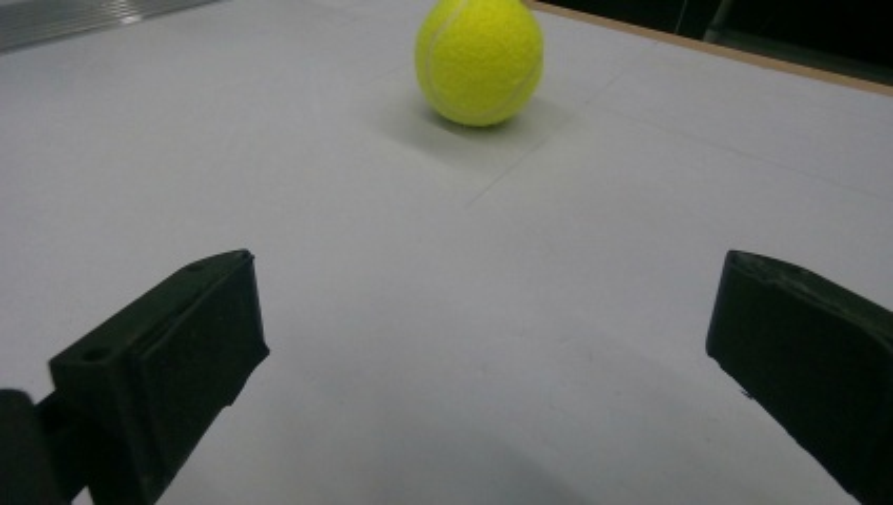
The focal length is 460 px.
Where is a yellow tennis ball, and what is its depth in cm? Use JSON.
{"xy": [479, 41], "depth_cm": 20.5}
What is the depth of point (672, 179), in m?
0.224
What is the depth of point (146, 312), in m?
0.064
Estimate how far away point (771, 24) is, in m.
1.240
